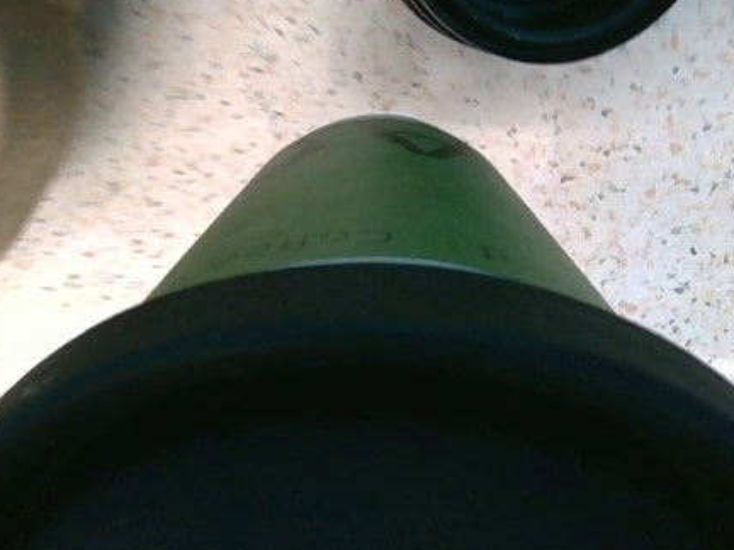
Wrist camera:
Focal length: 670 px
camera to the dark lid at (374,518) distance pls
[cm] Use a full sentence.

The dark lid at (374,518) sits 4.6 centimetres from the camera.

Which has the larger depth value, the coffee cup at (374,204) or the surface at (182,19)? Use a full sentence.

Looking at the coffee cup at (374,204) and the surface at (182,19), the one further back is the surface at (182,19).

Depth of the surface at (508,360) from the viewer? [cm] Use a full sentence.

The surface at (508,360) is at a depth of 4.8 centimetres.

How far back from the lens is the surface at (153,63)? [cm] Use a full sentence.

The distance from the camera to the surface at (153,63) comes out to 22.6 centimetres.

how far away is the surface at (208,179) from the camera in this shot
[cm] Use a full sentence.

From the viewpoint of this photo, the surface at (208,179) is 23.8 centimetres away.

How far is the surface at (294,51) from where the picture was taken? [cm] Use a full sentence.

The estimated depth of the surface at (294,51) from the camera is 22.4 centimetres.

distance from camera to the surface at (376,77)? [cm] Use a full sentence.

In this image, the depth of the surface at (376,77) is roughly 22.7 centimetres.

